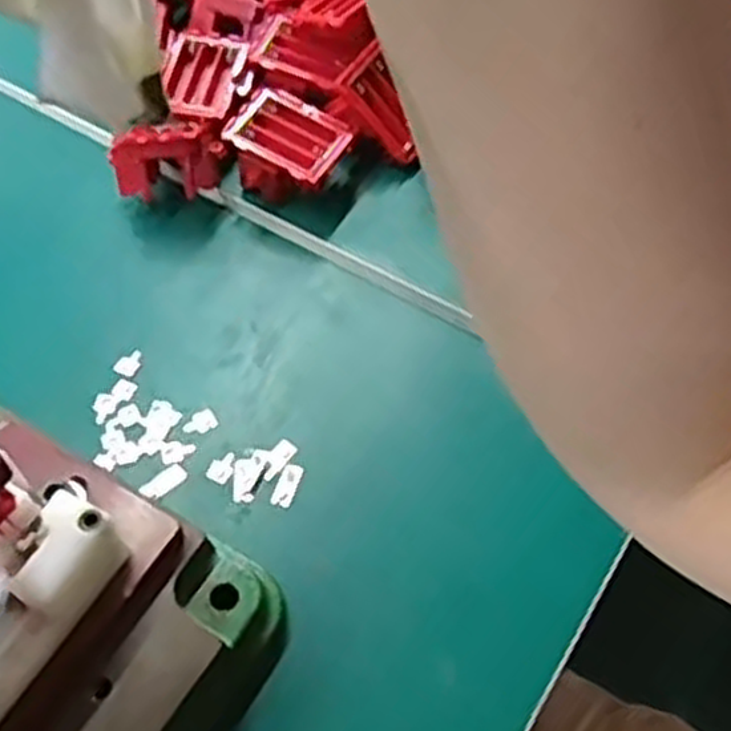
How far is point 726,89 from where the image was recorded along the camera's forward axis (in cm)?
16.7

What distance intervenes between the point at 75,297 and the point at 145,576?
21.7cm

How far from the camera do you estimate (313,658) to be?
439 millimetres

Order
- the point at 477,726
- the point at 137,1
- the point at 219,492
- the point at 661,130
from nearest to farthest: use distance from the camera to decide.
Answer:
the point at 661,130, the point at 137,1, the point at 477,726, the point at 219,492

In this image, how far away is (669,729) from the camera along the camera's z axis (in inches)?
22.56

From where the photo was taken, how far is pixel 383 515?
18.33 inches

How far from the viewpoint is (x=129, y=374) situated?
526 millimetres

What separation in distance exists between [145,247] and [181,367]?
0.303ft

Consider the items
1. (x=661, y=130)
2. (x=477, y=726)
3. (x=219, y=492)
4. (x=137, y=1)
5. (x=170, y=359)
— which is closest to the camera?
(x=661, y=130)

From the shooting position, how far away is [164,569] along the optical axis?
0.42 metres

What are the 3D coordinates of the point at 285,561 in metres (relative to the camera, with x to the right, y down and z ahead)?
(-0.039, 0.095, 0.463)

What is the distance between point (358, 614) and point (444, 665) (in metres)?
0.05

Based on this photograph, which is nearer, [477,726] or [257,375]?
[477,726]

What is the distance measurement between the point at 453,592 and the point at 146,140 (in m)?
0.30

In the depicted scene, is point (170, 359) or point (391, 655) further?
point (170, 359)

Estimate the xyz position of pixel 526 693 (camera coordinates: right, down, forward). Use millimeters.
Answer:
(71, 145, 417)

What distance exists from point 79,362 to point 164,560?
0.17 m

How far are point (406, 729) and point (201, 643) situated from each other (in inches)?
3.87

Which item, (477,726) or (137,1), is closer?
(137,1)

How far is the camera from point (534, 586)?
42.9cm

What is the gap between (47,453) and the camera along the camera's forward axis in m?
0.44

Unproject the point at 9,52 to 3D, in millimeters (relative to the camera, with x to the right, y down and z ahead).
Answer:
(-232, -204, 641)

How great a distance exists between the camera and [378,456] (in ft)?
1.59
